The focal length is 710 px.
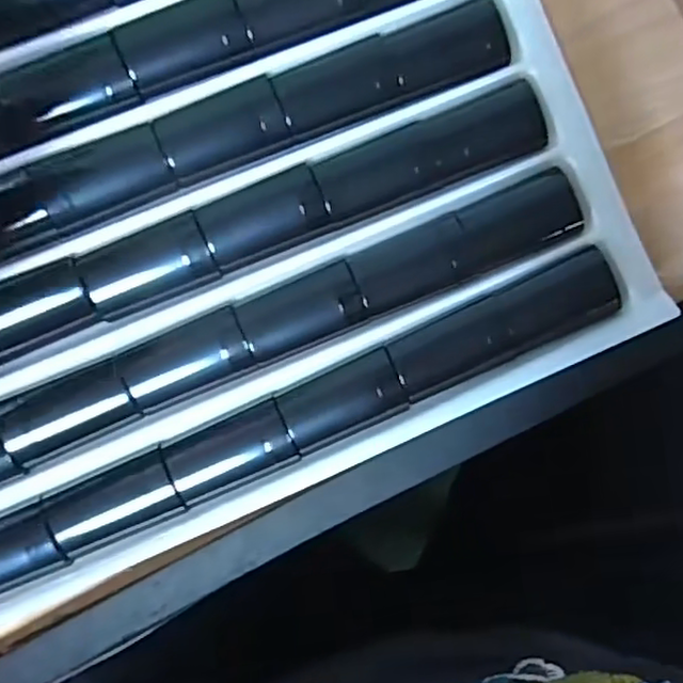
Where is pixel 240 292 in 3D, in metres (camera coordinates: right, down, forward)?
(-0.045, -0.021, 0.344)

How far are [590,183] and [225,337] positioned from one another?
19.2 centimetres

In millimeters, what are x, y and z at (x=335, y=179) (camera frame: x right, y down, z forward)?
(0, -75, 346)

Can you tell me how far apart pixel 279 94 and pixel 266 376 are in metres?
0.13

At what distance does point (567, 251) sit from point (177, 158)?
19.0cm

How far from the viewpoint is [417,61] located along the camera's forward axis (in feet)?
1.16

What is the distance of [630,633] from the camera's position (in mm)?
437

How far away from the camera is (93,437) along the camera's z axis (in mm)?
341

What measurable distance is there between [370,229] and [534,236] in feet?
0.26

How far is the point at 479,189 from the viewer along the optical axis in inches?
13.68

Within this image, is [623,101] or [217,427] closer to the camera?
[217,427]

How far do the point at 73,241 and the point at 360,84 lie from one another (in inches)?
5.99

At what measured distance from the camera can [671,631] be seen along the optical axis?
42.2 cm

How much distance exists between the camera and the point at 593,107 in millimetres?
380

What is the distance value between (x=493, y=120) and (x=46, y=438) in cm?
25.8

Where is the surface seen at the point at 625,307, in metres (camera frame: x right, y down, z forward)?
(0.141, -0.015, 0.337)

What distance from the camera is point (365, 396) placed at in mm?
338

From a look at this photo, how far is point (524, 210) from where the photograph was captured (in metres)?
0.35

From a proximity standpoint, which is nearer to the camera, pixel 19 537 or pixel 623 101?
pixel 19 537

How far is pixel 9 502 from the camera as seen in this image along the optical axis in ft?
1.10
